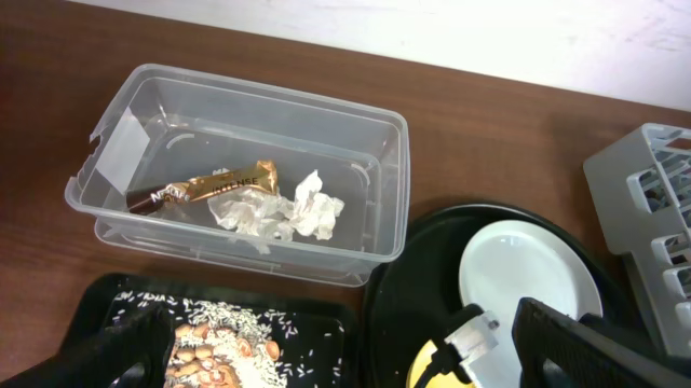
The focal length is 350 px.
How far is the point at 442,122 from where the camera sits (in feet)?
1.872

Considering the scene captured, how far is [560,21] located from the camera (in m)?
0.546

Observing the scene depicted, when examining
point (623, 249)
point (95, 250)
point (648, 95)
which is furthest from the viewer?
point (648, 95)

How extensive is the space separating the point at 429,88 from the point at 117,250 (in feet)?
1.690

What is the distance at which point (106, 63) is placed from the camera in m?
0.515

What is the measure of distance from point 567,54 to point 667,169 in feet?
0.804

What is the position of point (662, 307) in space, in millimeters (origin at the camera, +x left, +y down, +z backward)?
(-386, 138, -424)

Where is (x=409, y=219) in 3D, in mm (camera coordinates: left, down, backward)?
(-86, 33, -476)

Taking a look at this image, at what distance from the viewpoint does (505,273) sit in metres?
0.456

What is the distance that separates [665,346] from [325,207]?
43.8cm

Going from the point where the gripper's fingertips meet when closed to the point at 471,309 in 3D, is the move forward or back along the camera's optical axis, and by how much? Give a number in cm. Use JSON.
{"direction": "forward", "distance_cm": 16.1}

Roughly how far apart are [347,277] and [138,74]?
0.329 meters

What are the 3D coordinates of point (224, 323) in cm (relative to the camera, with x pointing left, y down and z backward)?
(13.1, 13.8, -37.3)

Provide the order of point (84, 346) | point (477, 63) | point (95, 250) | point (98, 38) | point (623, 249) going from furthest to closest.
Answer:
point (477, 63) → point (98, 38) → point (623, 249) → point (95, 250) → point (84, 346)

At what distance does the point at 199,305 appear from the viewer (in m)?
0.379

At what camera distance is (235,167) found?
46.2cm

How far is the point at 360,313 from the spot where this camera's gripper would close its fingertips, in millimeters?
320

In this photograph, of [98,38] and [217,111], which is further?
[98,38]

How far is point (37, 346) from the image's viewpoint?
33.9cm

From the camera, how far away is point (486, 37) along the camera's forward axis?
0.577 m

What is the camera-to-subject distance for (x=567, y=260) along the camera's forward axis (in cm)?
46.9

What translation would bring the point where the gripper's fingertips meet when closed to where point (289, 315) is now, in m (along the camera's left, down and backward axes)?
(0.062, 0.101, -0.295)

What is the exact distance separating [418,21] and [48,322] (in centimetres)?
61.9

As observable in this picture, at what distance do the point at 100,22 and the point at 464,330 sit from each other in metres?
0.673

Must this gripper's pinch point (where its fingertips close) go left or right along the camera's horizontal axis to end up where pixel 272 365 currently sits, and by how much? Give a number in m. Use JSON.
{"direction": "left", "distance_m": 0.076}

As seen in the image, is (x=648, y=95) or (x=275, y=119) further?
(x=648, y=95)

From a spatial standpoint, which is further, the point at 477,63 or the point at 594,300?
the point at 477,63
